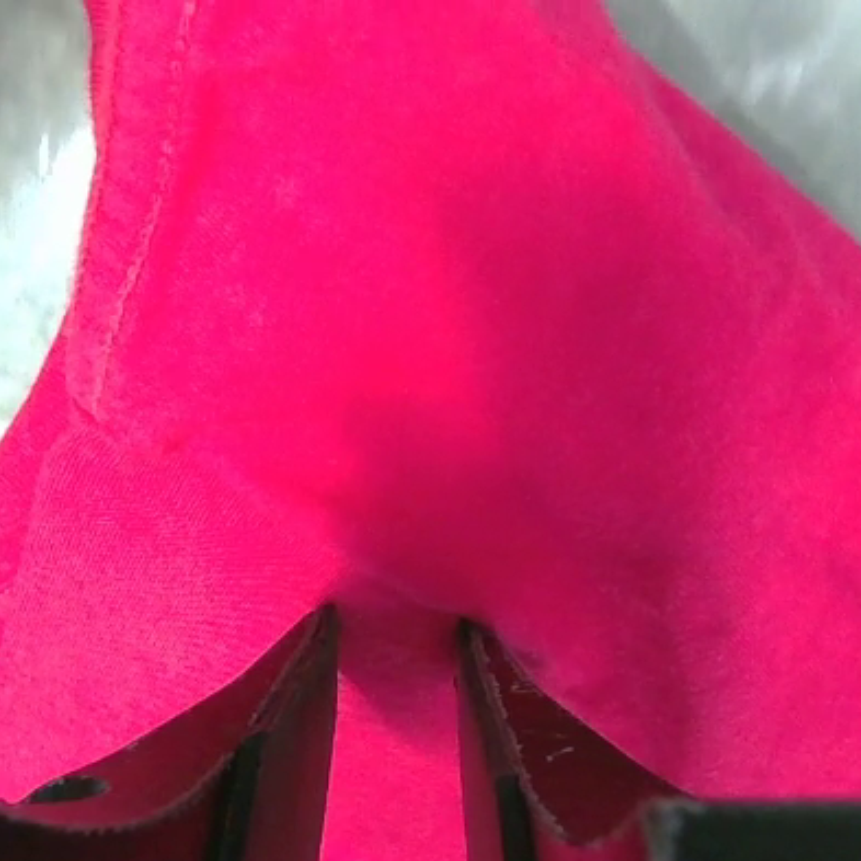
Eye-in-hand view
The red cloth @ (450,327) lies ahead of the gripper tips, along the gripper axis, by 2.6 centimeters.
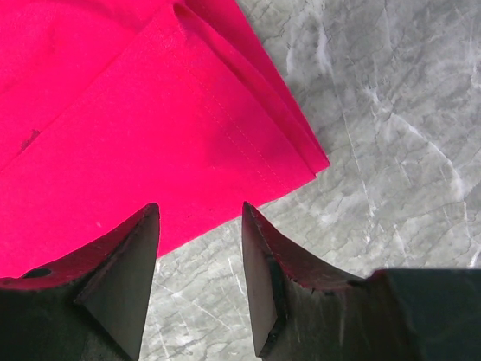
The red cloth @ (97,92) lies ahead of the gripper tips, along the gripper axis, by 6.2 centimeters.
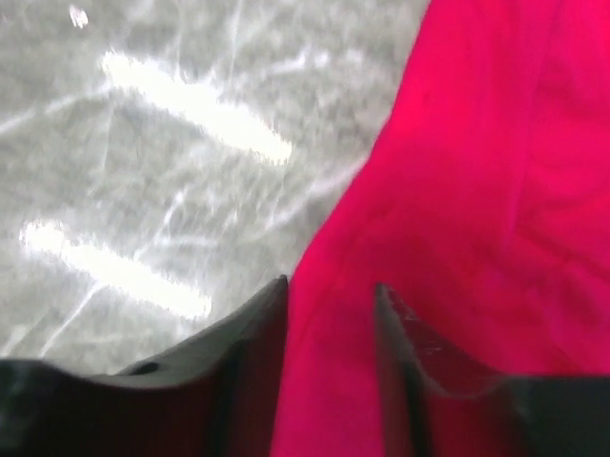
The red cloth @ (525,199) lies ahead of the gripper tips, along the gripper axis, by 6.1 centimeters.
